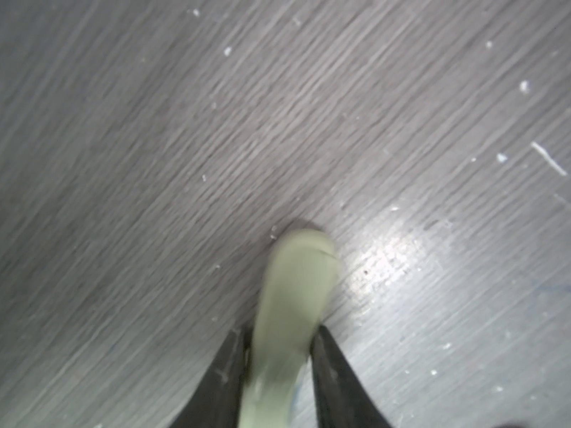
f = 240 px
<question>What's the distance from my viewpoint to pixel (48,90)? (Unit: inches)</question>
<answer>2.9 in</answer>
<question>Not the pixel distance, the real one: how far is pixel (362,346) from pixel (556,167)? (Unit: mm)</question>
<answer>88 mm</answer>
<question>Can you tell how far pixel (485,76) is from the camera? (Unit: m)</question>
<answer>0.077 m</answer>
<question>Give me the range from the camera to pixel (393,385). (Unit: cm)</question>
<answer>10.1 cm</answer>
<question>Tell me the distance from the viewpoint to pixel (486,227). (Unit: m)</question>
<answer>0.088 m</answer>
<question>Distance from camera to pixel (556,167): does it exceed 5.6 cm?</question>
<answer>yes</answer>
